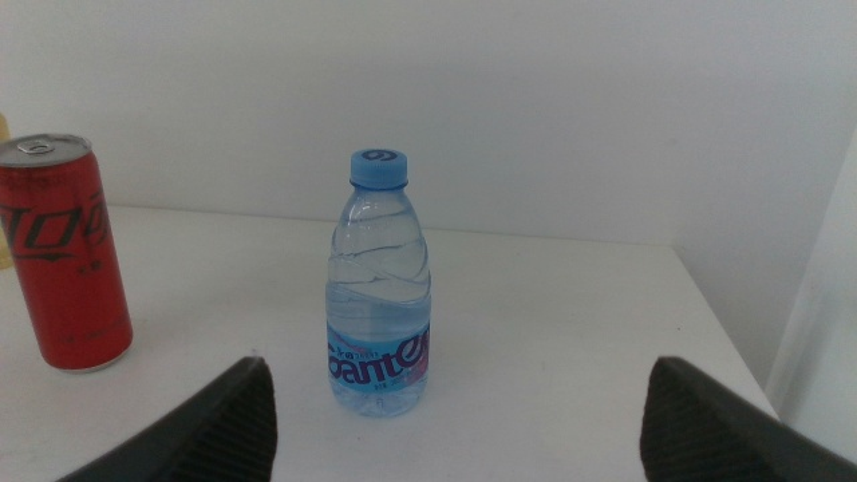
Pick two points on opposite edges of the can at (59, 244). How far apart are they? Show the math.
Physical size ≈ 15.3 cm
Edges: (37, 135), (85, 368)
Apparent size = √((85 - 37)² + (368 - 135)²) = 238 px
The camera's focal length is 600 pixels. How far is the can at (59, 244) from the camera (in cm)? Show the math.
Distance = focal length · physical size / apparent size = 600 · 15.3 / 238 = 38.6 cm
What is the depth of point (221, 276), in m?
0.54
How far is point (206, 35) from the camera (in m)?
0.59
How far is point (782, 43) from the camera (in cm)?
54.1
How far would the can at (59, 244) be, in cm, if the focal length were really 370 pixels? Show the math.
Distance = focal length · physical size / apparent size = 370 · 15.3 / 238 = 23.8 cm
